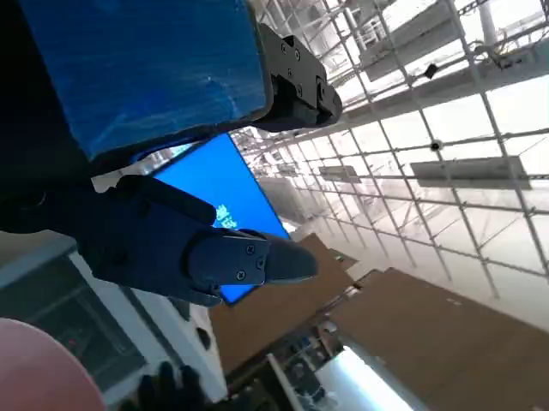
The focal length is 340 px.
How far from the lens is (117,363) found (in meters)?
0.986

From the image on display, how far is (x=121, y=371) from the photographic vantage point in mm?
981

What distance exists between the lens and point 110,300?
885mm

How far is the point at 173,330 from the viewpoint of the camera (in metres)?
0.912

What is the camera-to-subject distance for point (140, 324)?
899mm

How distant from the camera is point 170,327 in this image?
910 millimetres
